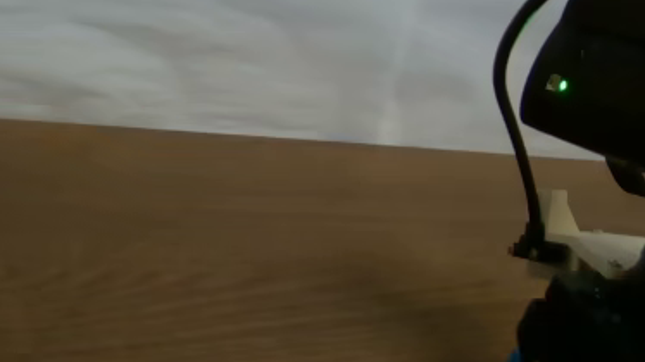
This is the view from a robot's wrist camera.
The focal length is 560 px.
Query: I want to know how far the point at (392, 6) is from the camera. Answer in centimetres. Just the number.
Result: 61.7
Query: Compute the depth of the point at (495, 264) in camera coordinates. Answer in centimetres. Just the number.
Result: 50.0
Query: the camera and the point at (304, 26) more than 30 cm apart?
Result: yes
